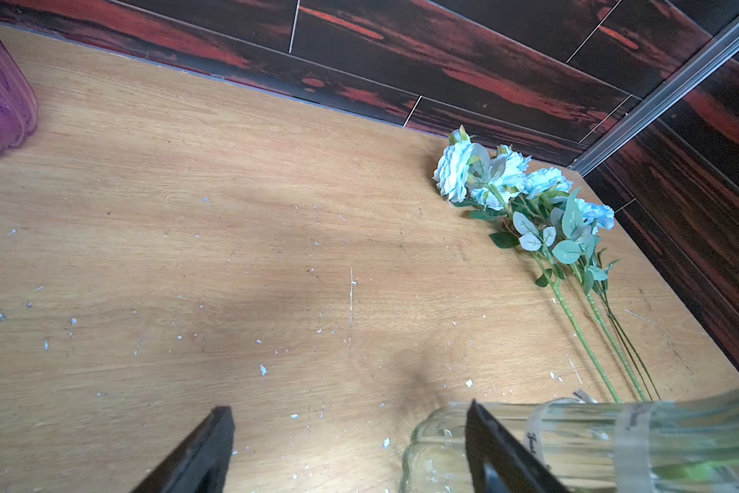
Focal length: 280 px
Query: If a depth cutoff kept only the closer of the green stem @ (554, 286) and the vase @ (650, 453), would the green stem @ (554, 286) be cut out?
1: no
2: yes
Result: 2
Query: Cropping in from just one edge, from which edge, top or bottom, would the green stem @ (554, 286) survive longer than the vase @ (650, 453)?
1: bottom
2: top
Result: 1
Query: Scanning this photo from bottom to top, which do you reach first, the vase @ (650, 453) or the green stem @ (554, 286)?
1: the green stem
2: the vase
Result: 2
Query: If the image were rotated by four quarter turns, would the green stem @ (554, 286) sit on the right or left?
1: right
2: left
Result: 1
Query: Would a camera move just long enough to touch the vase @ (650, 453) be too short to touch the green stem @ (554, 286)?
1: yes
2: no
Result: 1
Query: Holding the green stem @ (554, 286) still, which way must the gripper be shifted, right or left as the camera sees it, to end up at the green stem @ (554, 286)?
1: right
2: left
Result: 1
